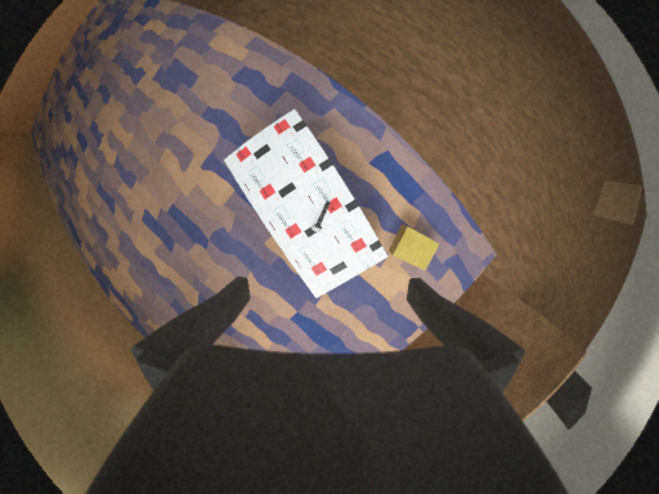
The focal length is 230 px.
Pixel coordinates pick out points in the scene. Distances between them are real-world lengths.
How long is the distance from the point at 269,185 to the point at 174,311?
340mm

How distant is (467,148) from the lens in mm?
1076

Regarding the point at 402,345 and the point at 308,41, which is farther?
the point at 308,41

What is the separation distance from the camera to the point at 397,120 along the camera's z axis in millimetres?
1053

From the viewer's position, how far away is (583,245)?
120.8 centimetres

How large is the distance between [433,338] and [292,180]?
59.8 centimetres

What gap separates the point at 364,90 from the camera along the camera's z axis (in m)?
1.012

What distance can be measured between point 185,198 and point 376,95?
1135 millimetres

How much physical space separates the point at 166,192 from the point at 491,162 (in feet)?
5.137

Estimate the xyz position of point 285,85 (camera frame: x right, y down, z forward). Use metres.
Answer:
(-0.066, -0.239, 0.270)

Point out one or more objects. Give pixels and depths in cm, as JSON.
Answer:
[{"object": "block", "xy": [413, 247], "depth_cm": 30.4}, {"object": "box", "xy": [299, 200], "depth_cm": 24.8}, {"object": "bolt", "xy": [321, 218], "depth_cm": 24.5}]

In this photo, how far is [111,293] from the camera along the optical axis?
36.7 cm

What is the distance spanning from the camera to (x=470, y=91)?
0.976 meters

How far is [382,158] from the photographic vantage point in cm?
29.9

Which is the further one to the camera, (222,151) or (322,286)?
(222,151)

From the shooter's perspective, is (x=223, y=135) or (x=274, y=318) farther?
(x=274, y=318)

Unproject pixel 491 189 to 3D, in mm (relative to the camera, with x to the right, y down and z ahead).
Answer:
(1012, -359, 1132)

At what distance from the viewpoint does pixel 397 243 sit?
0.309 metres
